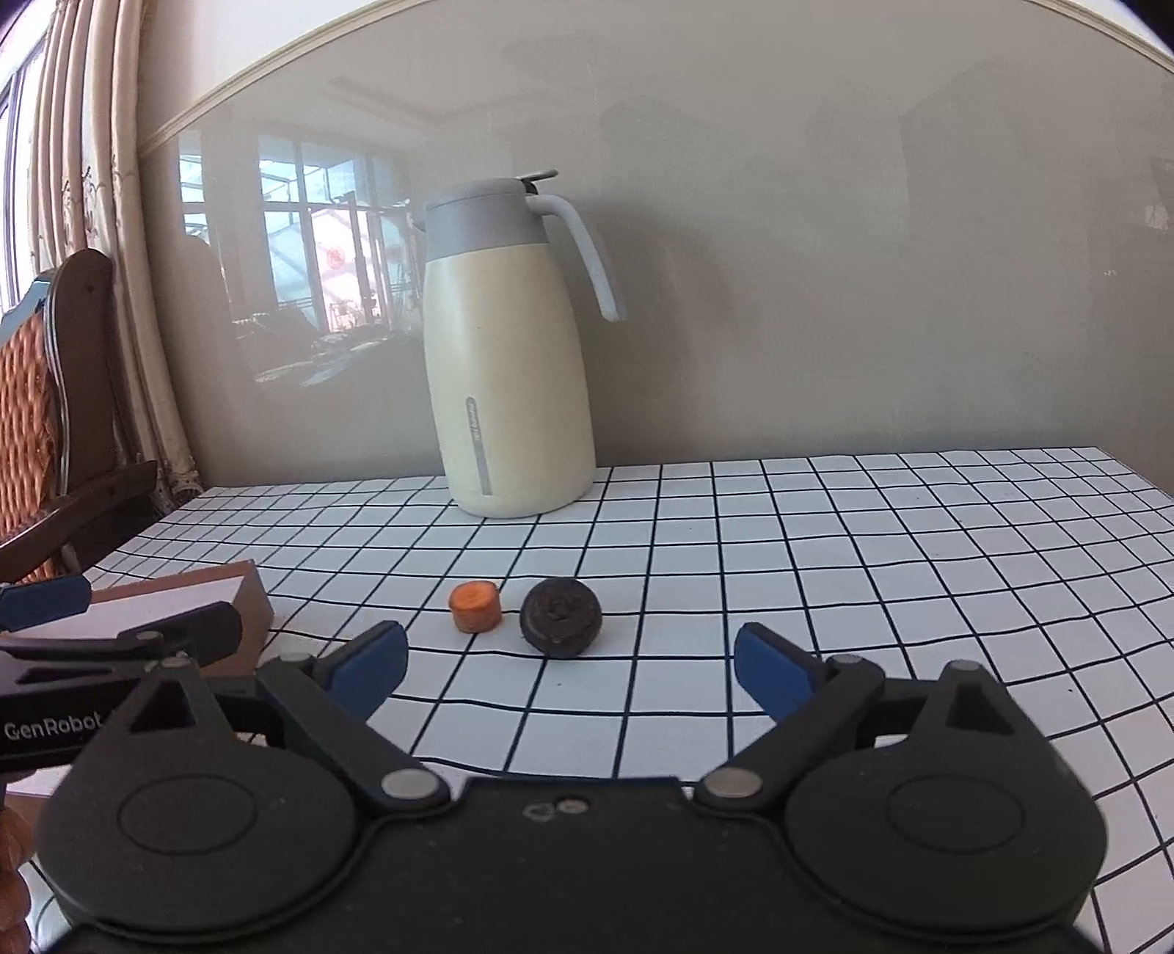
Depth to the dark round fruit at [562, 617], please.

It's about 27.3 cm away.

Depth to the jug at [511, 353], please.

It's about 39.4 cm away.

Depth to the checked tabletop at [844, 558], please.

It's about 32.0 cm away.

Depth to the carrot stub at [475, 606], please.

It's about 29.4 cm away.

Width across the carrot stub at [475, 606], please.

roughly 2.9 cm

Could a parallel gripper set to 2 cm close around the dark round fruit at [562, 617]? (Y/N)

N.

